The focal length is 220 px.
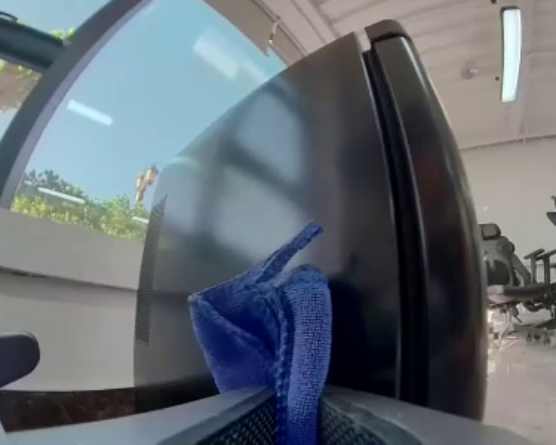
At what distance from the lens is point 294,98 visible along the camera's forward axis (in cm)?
16.9

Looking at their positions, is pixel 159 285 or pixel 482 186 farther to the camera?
pixel 482 186

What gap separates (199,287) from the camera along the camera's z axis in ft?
0.548

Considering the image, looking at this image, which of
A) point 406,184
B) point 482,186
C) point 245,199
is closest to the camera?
point 406,184

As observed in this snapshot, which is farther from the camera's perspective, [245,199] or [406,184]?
[245,199]

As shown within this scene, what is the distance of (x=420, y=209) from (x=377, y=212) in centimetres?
2.2

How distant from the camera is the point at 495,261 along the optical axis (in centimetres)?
154.6

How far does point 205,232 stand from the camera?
0.182 metres

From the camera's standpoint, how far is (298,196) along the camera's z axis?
5.44 inches

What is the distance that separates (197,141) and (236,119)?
0.069 m

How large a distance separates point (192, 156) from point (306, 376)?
0.249 m

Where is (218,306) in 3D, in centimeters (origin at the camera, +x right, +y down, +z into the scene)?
(-3.0, 4.1, 10.4)

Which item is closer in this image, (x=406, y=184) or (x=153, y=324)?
(x=406, y=184)

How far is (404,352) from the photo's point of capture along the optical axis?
83mm

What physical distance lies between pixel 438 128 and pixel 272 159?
0.354 ft

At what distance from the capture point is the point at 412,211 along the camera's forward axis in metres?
0.103

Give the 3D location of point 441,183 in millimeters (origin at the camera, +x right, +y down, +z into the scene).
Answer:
(83, -24, 102)

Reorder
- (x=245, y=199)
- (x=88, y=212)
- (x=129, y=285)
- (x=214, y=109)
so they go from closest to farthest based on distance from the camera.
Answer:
(x=245, y=199) → (x=129, y=285) → (x=88, y=212) → (x=214, y=109)

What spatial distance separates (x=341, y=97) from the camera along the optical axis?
14.6 cm

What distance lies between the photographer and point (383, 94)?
13.2 cm

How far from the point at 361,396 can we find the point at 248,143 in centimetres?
18.3

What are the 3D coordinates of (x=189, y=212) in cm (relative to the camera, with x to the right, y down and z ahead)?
(-8.5, -1.1, 21.2)

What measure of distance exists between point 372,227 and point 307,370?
0.075 meters
